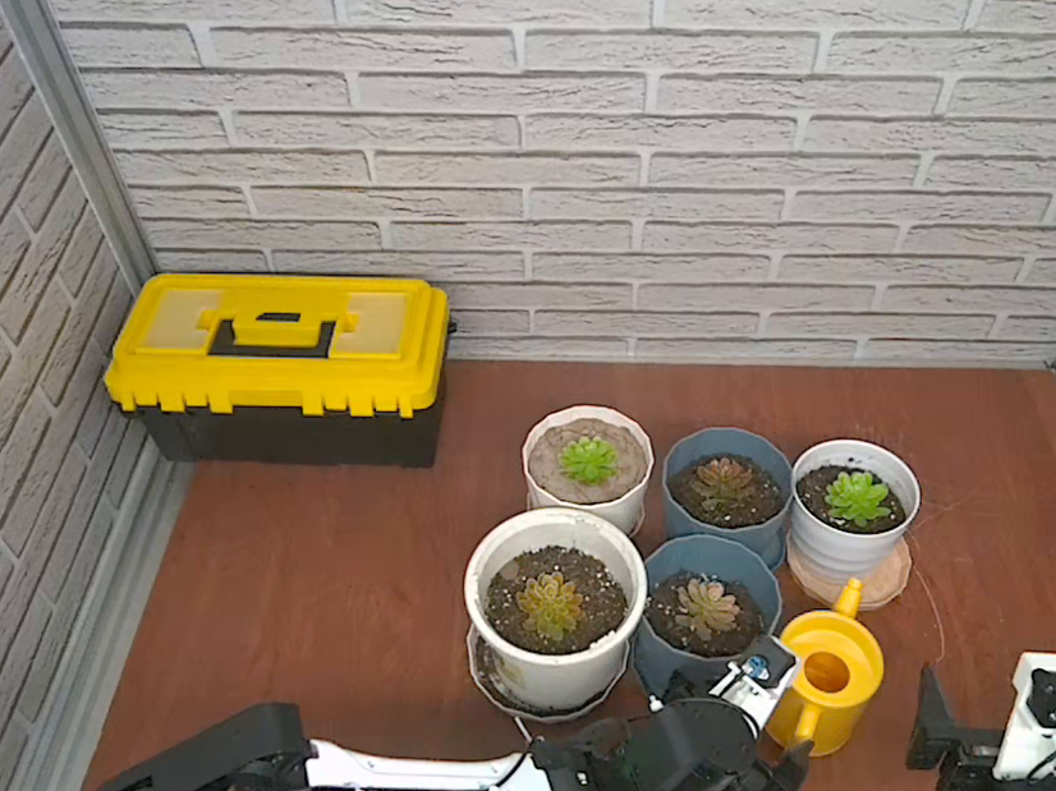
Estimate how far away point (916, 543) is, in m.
1.062
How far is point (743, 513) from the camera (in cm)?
97.2
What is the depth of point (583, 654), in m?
0.811
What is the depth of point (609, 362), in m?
1.253
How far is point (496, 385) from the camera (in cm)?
122.1
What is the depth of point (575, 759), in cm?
62.7
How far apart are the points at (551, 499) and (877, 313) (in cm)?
54.3
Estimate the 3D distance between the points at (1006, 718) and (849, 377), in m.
0.651
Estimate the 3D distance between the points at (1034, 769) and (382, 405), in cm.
69.3
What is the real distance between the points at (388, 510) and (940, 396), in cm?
72.9
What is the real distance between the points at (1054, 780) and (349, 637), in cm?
66.3
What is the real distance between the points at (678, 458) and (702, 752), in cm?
44.1
